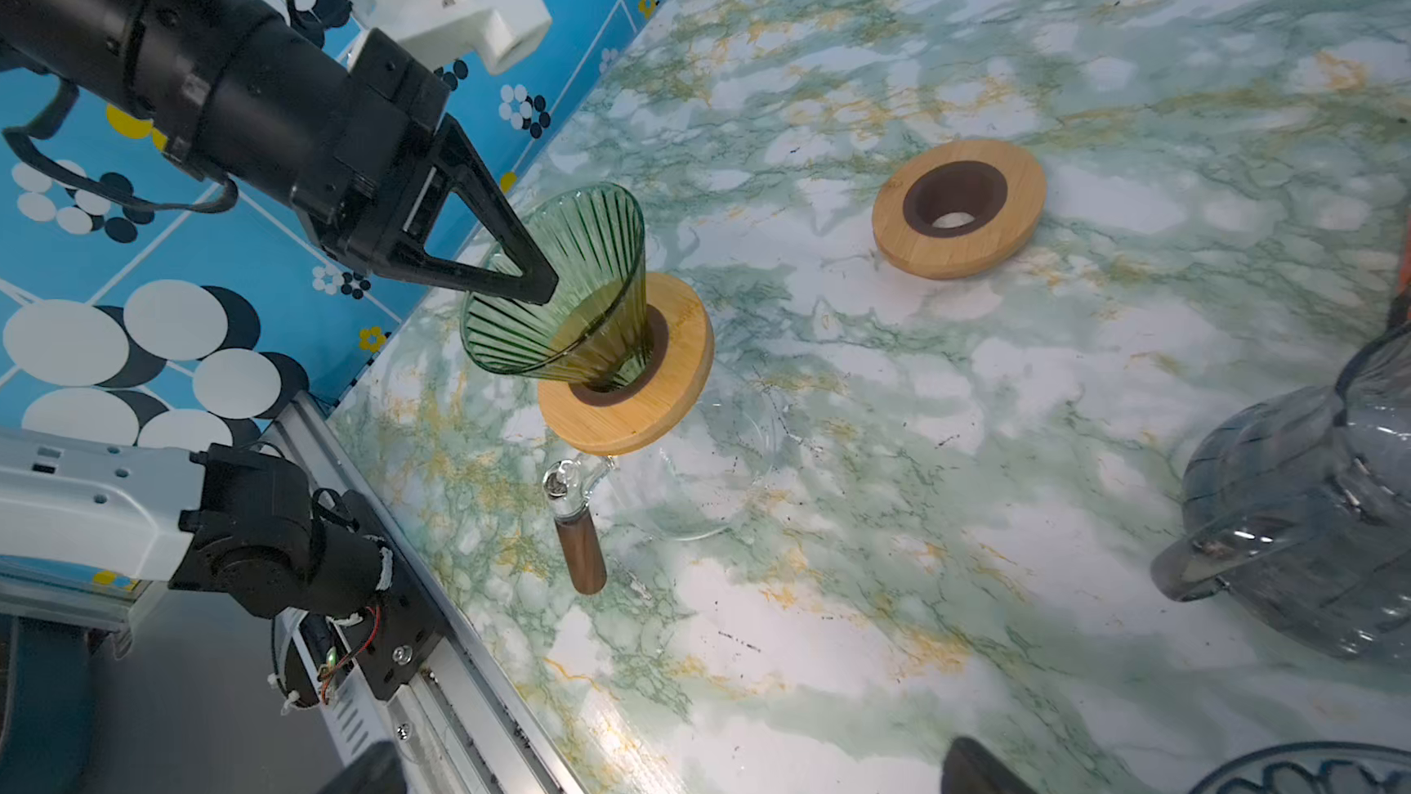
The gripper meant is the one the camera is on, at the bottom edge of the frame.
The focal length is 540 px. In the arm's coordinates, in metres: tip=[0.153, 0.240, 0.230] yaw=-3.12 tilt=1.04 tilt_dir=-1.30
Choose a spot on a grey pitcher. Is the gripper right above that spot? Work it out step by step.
Grey pitcher: at (1299, 474)
Where the gripper would land: (841, 782)
Offset right in the picture ≈ 0.182 m
Offset up in the picture ≈ 0.086 m
Picture right, in the arm's axes = (cos(yaw), sin(yaw)) = (cos(-3.12), sin(-3.12)) = (-1.000, -0.022)
Picture up, in the arm's axes = (-sin(yaw), cos(yaw)) = (0.022, -1.000)
Move = offset right · picture right + offset up · picture up = 0.182 · (-1.000, -0.022) + 0.086 · (0.022, -1.000) = (-0.180, -0.090) m
New position = tip + move = (0.153, 0.240) + (-0.180, -0.090) = (-0.027, 0.150) m
Length of the move = √((-0.180)² + (-0.090)²) = 0.201 m
Lined up (within 0.02 m)? 0.201 ≥ 0.02, so no
